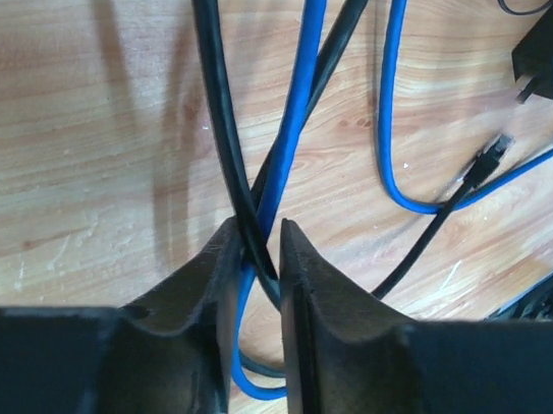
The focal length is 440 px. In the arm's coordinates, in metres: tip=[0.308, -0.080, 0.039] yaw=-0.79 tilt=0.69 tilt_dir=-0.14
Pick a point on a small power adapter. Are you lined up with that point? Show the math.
Small power adapter: at (551, 55)
Going straight down, the gripper lands at: (213, 184)
Error right in the picture ≈ 0.206 m
Error up in the picture ≈ 0.031 m
Picture right, in the arm's axes = (cos(yaw), sin(yaw)) = (cos(-0.79), sin(-0.79)) = (0.704, -0.710)
Picture up, in the arm's axes = (-sin(yaw), cos(yaw)) = (0.710, 0.704)
Move = error right * picture right + error up * picture up = 0.206 * (0.704, -0.710) + 0.031 * (0.710, 0.704) = (0.167, -0.124) m
Target = tip + move = (0.308, -0.080) + (0.167, -0.124) = (0.475, -0.204) m
Distance to move = sqrt(0.167^2 + (-0.124)^2) = 0.208 m
Lined up (within 0.02 m)? 0.208 >= 0.02, so no
